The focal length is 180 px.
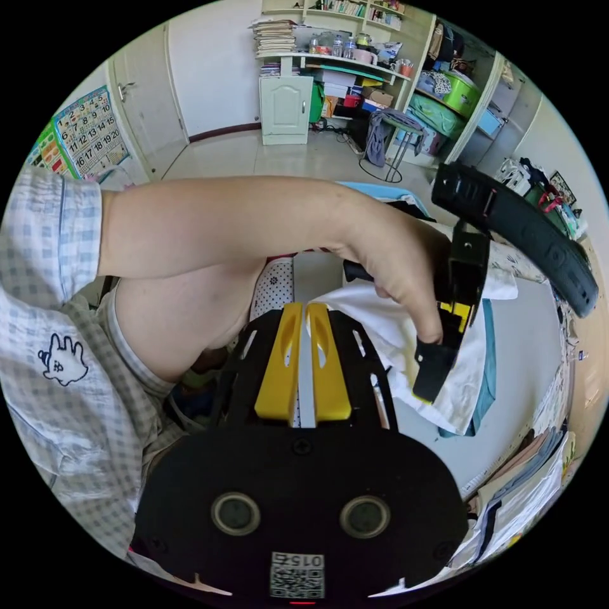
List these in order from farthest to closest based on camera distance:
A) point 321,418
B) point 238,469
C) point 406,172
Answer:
point 406,172
point 321,418
point 238,469

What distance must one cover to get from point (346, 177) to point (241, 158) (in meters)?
1.152

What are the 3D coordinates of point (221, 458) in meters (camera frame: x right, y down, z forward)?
(-0.026, 0.044, 0.040)

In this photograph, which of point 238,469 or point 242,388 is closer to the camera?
point 238,469

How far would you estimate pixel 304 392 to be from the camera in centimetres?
30.9

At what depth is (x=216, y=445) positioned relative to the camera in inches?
1.70

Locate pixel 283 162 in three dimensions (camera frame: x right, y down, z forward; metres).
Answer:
(-0.233, -1.510, 1.433)

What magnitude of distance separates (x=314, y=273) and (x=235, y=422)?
344 millimetres

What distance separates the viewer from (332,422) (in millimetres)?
59

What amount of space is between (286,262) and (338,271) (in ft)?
0.375

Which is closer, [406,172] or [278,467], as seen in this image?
[278,467]

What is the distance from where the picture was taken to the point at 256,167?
140.4 cm

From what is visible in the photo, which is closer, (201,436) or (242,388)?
(201,436)

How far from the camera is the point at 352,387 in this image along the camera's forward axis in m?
0.068

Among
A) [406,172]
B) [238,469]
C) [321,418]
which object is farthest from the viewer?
[406,172]

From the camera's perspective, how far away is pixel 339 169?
56.56 inches

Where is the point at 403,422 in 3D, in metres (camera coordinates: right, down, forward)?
(0.205, 0.232, 0.305)

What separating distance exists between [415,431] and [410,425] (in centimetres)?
2.4

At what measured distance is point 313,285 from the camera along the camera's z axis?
1.197ft

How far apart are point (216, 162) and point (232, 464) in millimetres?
2439

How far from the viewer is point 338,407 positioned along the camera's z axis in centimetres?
6.2

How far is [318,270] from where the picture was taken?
37.7cm

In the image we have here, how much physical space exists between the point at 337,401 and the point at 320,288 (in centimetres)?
31.2
